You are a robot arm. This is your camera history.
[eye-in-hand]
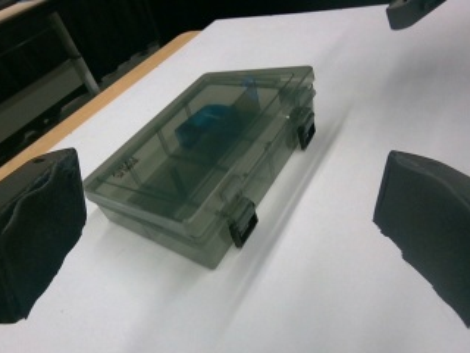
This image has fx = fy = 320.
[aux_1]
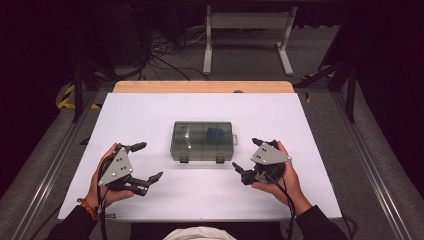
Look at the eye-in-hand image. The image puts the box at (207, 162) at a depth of 30.4 cm.
